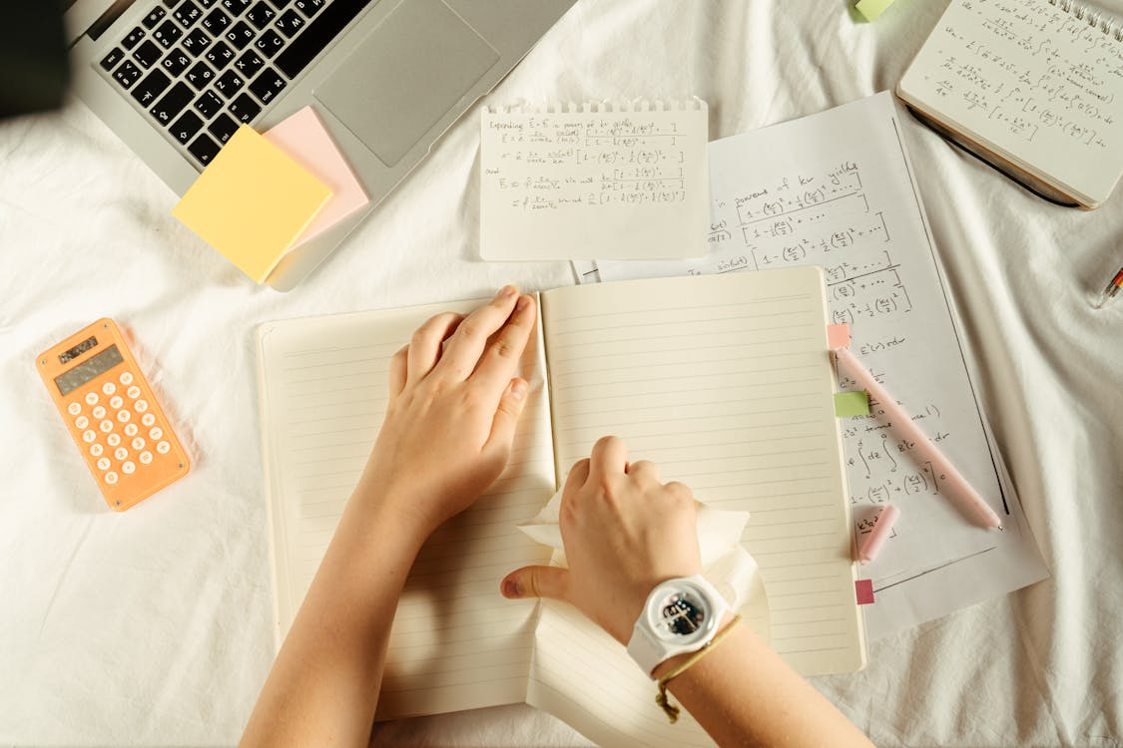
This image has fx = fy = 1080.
Do you know how wide the orange calculator is, in centimeters?
Answer:
5.7 centimetres
is the handwritten note paper seen at (889, 331) thinner than 8 centimetres across
Yes or no?
Answer:
No
Depth-wise, which is further back, the gold bracelet or the handwritten note paper seen at (889, 331)?
Answer:
The handwritten note paper
Looking at this picture, how long is the gold bracelet, in centimeters?
Answer:
6.0 centimetres
Determine whether the lined notebook page seen at (451, 561) is wider than 30 centimetres. Yes or no?
Answer:
No
What is the longest measurement of the handwritten note paper seen at (889, 331), in centimeters?
Answer:
31.5 centimetres
Measure longest side of the spiral notepad seen at (594, 182). Use centimeters.
Answer:
14.5 centimetres
is the pink pen seen at (922, 444) over 1.9 centimetres wide
Yes or no?
Answer:
No
